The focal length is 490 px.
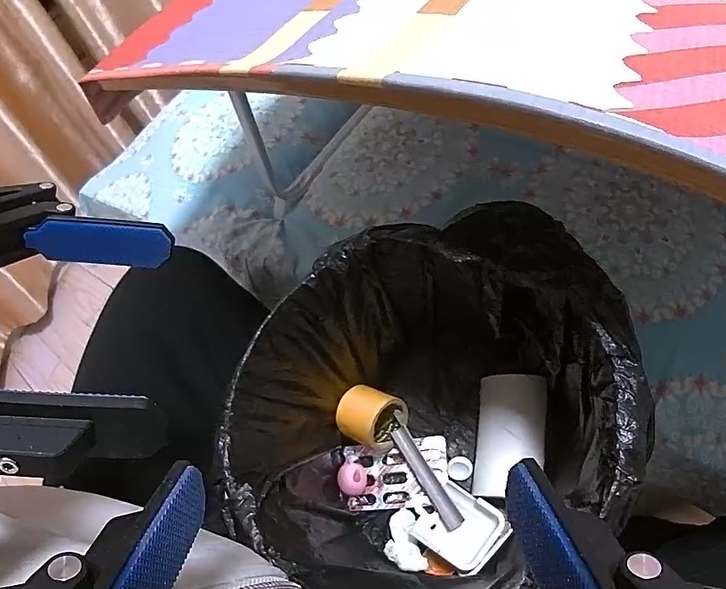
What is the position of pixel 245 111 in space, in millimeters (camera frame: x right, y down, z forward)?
(-113, -180, 442)

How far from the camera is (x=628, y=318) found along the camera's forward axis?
0.775 feet

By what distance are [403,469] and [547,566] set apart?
1.038ft

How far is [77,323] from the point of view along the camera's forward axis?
4.104 ft

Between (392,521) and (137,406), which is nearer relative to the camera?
(137,406)

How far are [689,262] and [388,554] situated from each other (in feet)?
1.240

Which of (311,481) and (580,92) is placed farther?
(311,481)

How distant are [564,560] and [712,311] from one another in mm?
401

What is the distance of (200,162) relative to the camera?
676mm

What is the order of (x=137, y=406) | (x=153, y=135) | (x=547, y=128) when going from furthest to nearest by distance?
(x=153, y=135), (x=547, y=128), (x=137, y=406)

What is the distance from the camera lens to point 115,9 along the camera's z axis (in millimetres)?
1132

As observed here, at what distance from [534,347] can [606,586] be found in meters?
0.252

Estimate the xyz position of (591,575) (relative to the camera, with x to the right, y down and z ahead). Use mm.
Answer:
(39, 47, 66)

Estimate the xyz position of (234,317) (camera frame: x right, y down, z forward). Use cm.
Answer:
(-11.8, 2.0, 43.9)

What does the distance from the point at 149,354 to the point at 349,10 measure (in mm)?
304

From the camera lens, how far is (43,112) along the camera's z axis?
1083 millimetres

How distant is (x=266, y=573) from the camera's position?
166 millimetres

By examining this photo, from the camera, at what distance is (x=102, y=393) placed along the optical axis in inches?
14.02

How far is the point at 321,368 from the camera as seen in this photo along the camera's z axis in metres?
0.357

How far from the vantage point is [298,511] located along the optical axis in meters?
0.305

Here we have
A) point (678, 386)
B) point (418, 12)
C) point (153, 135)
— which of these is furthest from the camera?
point (153, 135)

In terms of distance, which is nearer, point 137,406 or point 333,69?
point 137,406

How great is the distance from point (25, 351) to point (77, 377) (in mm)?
1198
